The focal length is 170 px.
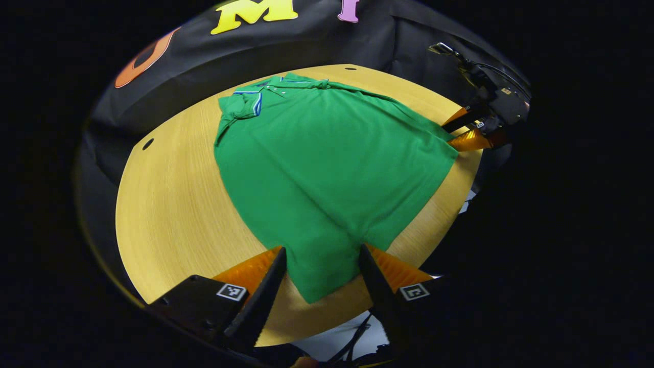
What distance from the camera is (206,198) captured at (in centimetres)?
16.4

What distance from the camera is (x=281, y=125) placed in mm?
237

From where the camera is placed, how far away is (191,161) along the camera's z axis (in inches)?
8.01

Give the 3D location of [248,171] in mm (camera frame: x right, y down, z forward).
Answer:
(-96, -22, 185)

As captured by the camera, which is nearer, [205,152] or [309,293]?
[309,293]

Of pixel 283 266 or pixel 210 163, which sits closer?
pixel 283 266

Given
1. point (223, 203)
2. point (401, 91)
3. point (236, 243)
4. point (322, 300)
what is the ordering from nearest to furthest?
point (322, 300) < point (236, 243) < point (223, 203) < point (401, 91)

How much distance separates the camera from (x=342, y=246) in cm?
13.6

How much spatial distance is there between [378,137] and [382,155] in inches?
1.59

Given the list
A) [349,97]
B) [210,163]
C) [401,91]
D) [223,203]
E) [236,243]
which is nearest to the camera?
[236,243]

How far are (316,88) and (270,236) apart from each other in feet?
1.25

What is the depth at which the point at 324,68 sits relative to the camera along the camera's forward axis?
0.51 m

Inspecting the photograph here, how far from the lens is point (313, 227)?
0.15 meters

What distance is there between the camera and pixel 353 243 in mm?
138

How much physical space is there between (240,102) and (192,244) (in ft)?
1.14

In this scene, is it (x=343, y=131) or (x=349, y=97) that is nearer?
(x=343, y=131)

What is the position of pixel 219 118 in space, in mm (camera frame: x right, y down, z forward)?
(-240, -176, 281)

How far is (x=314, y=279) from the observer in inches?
4.64

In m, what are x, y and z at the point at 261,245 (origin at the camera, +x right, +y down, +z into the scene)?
(-0.061, 0.062, 0.137)

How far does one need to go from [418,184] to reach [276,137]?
0.667 ft

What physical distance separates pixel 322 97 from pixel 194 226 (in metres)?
0.34

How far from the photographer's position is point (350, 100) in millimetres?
288

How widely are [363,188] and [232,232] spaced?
0.484 ft
